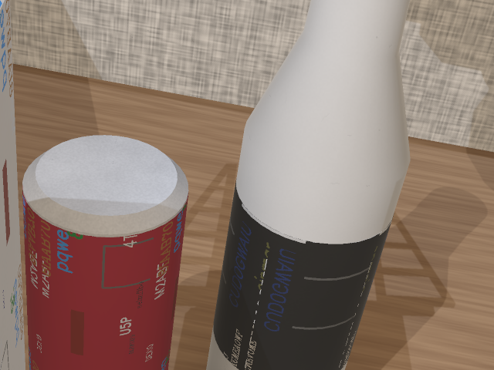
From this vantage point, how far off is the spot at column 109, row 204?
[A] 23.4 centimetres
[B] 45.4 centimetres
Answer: A
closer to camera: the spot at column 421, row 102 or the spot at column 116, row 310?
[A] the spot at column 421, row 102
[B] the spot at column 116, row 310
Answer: B
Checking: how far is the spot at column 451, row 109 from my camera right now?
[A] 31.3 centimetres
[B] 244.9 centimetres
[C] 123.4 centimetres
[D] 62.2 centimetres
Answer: D
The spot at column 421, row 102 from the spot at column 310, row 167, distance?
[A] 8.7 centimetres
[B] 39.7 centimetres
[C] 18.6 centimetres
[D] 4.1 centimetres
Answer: B
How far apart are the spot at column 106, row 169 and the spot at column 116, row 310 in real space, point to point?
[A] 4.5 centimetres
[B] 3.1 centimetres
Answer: A
